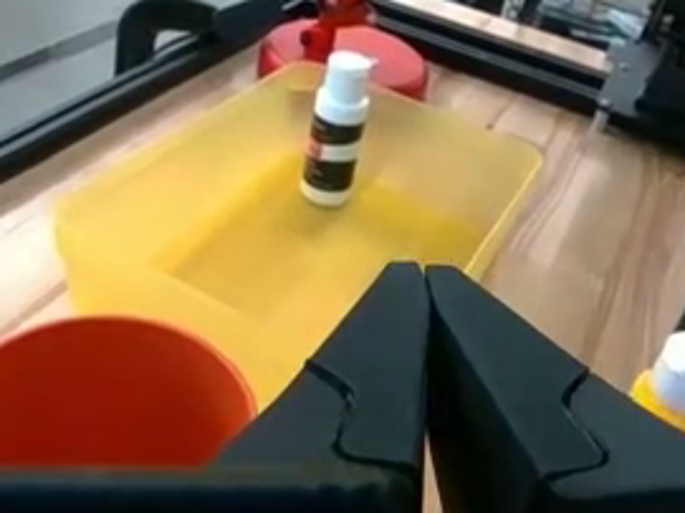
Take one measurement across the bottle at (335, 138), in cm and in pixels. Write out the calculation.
Actual span ≈ 10.3 cm
Edges: (322, 205), (352, 52)
Span in pixels = √((352 − 322)² + (205 − 52)²) = 156 px
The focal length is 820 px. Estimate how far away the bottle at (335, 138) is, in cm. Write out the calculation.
Distance = focal length × actual span / span in pixels = 820 × 10.3 / 156 = 54.1 cm
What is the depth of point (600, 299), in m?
0.51
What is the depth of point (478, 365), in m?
0.08
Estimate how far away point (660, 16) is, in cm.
69.6
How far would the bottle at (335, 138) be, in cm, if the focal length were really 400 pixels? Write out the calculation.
Distance = focal length × actual span / span in pixels = 400 × 10.3 / 156 = 26.4 cm
